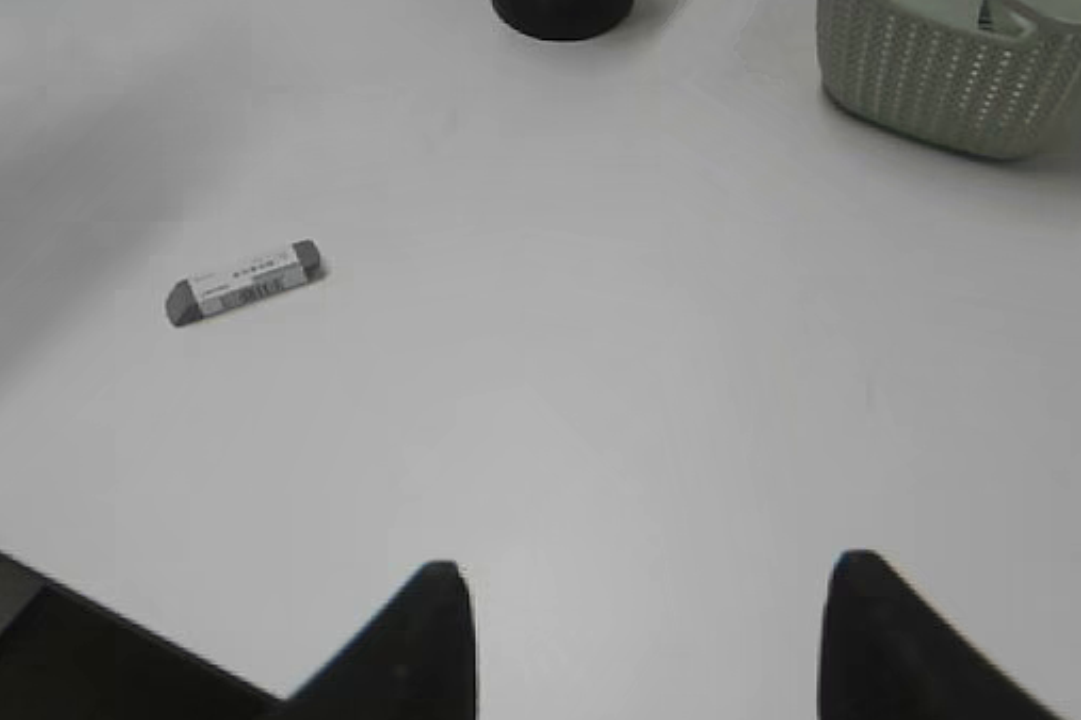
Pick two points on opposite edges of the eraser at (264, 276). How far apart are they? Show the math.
True size: about 6.5 cm
Endpoints: (164, 309), (320, 259)
Size in pixels = sqrt((320 - 164)^2 + (309 - 259)^2) = 164 px
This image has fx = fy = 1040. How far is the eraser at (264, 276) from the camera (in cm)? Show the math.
Depth = focal length * true size / size in pixels = 1040 * 6.5 / 164 = 41.2 cm
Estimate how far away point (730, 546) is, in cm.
38.9
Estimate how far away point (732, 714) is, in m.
0.35
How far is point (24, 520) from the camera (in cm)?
38.4
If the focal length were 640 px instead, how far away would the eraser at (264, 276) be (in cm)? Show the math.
Depth = focal length * true size / size in pixels = 640 * 6.5 / 164 = 25.4 cm
